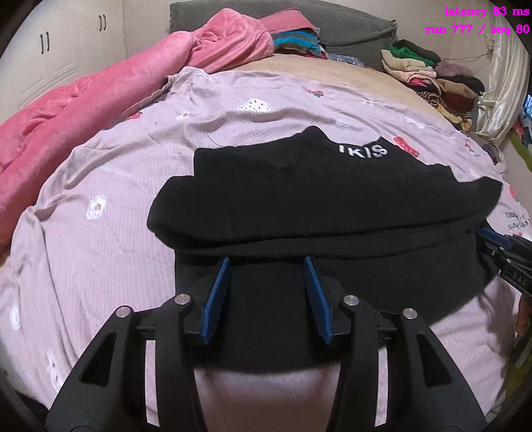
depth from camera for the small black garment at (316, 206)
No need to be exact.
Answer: 17 centimeters
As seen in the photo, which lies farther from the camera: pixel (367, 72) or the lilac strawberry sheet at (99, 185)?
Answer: Pixel (367, 72)
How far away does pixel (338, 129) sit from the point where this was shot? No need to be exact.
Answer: 31 centimeters
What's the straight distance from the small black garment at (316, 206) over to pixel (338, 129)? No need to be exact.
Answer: 21 centimeters
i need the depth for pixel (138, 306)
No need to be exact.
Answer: 12 centimeters
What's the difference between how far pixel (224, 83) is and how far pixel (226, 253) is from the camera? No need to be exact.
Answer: 34 centimeters
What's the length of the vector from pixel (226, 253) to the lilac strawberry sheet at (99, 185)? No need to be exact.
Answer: 22 centimeters
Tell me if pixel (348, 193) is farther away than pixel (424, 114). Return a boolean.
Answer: False
